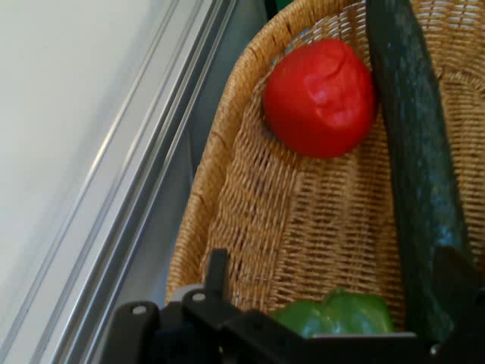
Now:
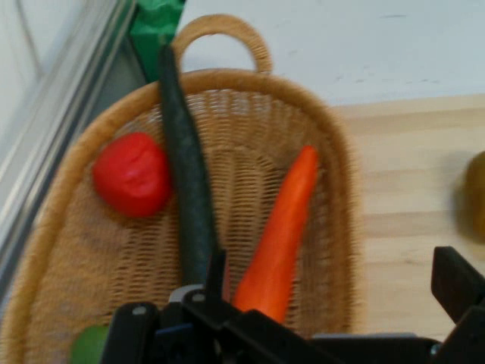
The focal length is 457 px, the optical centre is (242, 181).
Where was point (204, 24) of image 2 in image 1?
out of view
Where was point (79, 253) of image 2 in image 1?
[245, 197]
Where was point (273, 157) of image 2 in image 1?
out of view
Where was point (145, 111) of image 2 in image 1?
[331, 14]
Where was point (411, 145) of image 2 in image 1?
out of view
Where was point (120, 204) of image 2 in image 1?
[305, 137]
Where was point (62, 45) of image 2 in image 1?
out of view
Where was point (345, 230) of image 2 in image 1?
out of view
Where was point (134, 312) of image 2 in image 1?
on the gripper
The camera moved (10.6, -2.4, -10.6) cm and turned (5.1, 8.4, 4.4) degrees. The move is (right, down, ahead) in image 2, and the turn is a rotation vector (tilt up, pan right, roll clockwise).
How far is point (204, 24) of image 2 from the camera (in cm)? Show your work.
Match in image 1: out of view, so can't triangulate
Estimated depth ≈ 43.8 cm
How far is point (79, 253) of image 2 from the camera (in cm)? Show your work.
Match in image 1: (245, 197)
Lens distortion: small
Corrected for the turn = (245, 197) rotated by (-5.1, -8.4, -4.4) degrees = (180, 241)
Shift in x = 180 − 79 = 101 px
Pixels from centre = 180 − 242 = -62 px
Depth = (focal length × move right − pixels from centre × move ahead) ÷ shift = (457 × 10.6 − (-62) × (-10.6)) ÷ 101 = (4844.2 − 657.2) ÷ 101 = 4187 ÷ 101 = 41.5 cm
